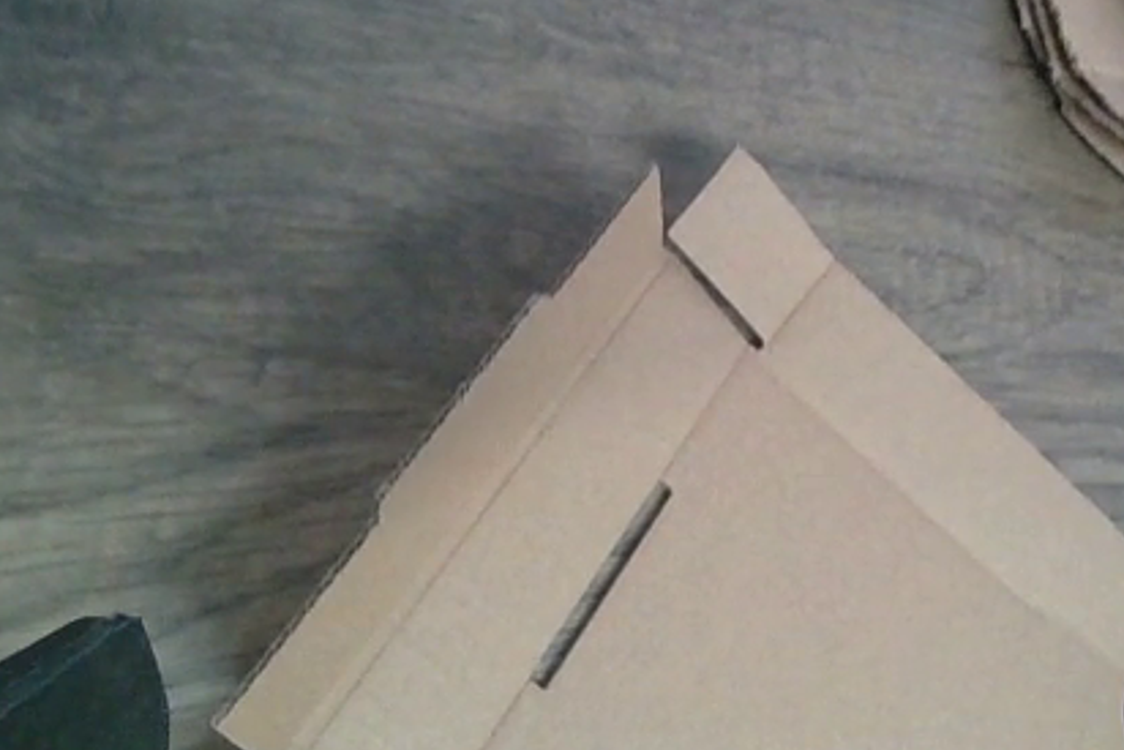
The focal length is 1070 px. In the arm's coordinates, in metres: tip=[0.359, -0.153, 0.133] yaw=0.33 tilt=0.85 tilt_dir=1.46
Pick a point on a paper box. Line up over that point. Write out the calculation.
Paper box: pixel (724, 631)
Spot straight below the gripper: (379, 654)
Gap right in the picture ≈ 0.078 m
Gap up in the picture ≈ 0.003 m
Picture right, in the arm's axes = (cos(yaw), sin(yaw)) = (cos(0.33), sin(0.33)) = (0.946, 0.324)
Picture up, in the arm's axes = (-sin(yaw), cos(yaw)) = (-0.324, 0.946)
Move = gap right × picture right + gap up × picture up = 0.078 × (0.946, 0.324) + 0.003 × (-0.324, 0.946) = (0.073, 0.028) m
Target = tip + move = (0.359, -0.153) + (0.073, 0.028) = (0.432, -0.125) m
Distance to move = √(0.073² + 0.028²) = 0.078 m
Already lined up (within 0.02 m)? 0.078 ≥ 0.02, so no
